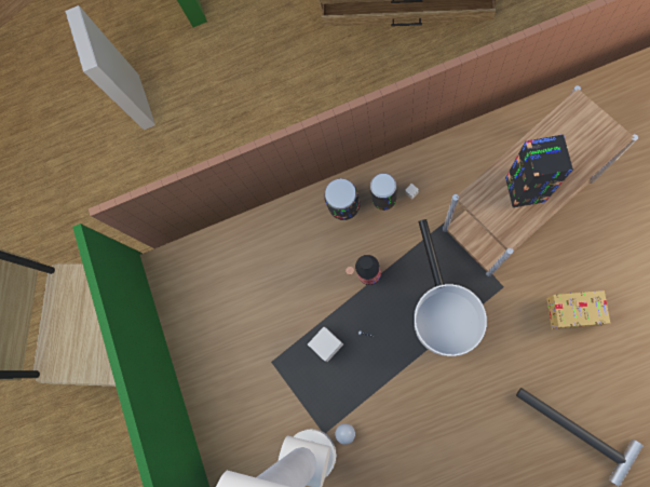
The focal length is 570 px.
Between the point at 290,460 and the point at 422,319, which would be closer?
the point at 290,460

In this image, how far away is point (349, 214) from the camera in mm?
1494

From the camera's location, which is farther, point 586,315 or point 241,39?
point 241,39

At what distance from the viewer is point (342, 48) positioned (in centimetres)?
270.9

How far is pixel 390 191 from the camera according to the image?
4.657 ft

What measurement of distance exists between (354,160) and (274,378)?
0.688 m

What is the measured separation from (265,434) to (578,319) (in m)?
0.821

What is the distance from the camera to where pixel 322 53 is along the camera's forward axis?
271.6cm

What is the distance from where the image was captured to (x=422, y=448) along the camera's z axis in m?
1.391

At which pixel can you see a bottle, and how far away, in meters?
[368,269], 1.357 meters

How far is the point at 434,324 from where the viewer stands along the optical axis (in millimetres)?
1449

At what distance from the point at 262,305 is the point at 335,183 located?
37.9cm

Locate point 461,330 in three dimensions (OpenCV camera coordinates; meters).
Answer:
(0.346, 0.221, 1.437)

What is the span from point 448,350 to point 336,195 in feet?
1.583

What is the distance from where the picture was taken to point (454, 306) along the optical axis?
1.453 m

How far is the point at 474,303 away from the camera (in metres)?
1.419

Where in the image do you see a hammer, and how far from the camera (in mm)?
[588, 437], 1326 mm

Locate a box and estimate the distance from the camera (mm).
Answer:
[538,171], 1015 mm

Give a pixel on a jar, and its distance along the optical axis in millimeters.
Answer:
[342,199], 1444 millimeters

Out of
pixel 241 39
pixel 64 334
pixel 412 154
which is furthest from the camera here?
pixel 241 39

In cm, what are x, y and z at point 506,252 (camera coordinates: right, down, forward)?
(38.3, 1.8, 119.1)
